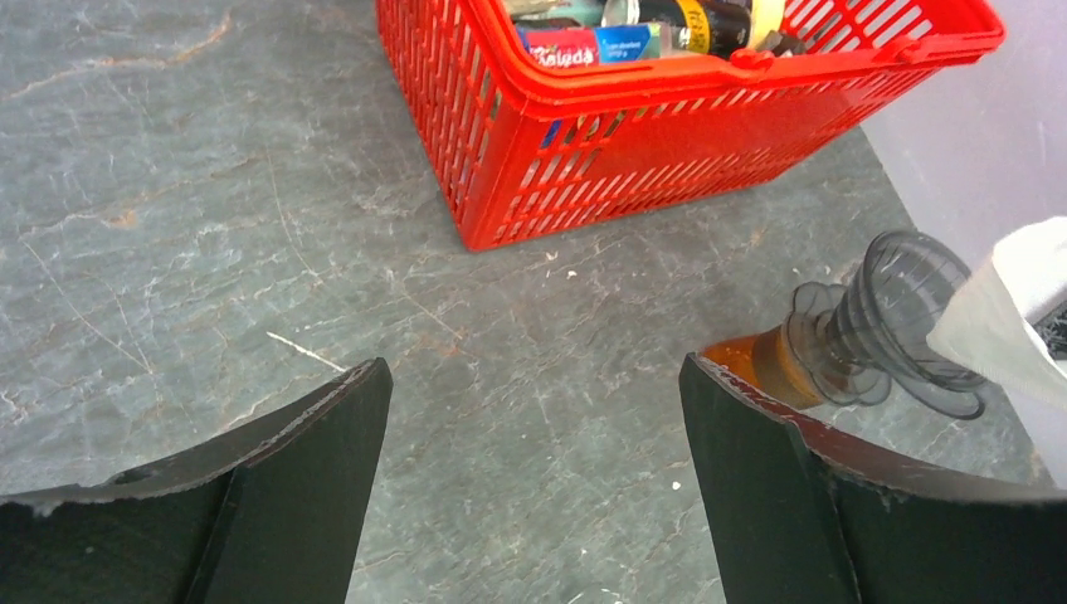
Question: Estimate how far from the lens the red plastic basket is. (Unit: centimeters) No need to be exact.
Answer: 31 cm or so.

